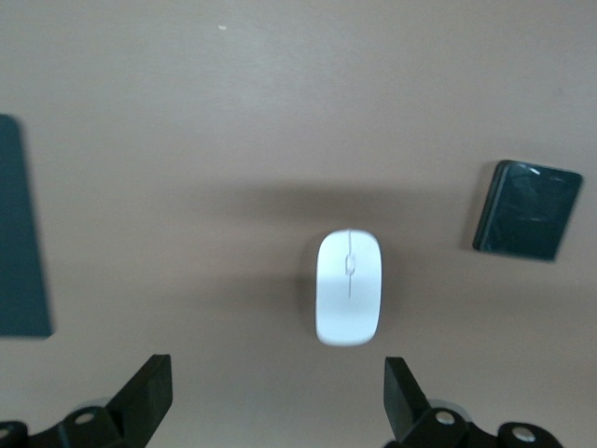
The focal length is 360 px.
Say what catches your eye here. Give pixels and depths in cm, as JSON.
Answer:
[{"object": "phone", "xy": [527, 222], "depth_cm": 32.3}, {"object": "mouse", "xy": [348, 287], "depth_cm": 33.1}]

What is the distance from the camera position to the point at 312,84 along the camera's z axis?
29.6cm

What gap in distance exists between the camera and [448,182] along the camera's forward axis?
322 millimetres

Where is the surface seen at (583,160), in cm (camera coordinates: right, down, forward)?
(25.1, -6.0, 31.9)

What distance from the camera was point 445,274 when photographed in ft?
1.135

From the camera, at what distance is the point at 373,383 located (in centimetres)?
37.8

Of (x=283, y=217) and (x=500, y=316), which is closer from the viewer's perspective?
(x=283, y=217)

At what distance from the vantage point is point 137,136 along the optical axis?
30.3cm

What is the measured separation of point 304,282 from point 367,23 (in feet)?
0.745

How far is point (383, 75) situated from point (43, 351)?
16.23 inches

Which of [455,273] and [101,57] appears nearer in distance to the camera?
[101,57]

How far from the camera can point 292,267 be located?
340 mm

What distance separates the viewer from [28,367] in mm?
360

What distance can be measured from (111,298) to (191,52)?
23.4 centimetres

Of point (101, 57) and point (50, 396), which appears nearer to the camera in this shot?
point (101, 57)

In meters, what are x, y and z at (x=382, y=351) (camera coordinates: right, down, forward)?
(0.083, 0.126, 0.368)

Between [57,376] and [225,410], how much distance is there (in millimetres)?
173

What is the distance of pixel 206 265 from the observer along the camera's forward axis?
33.7 centimetres
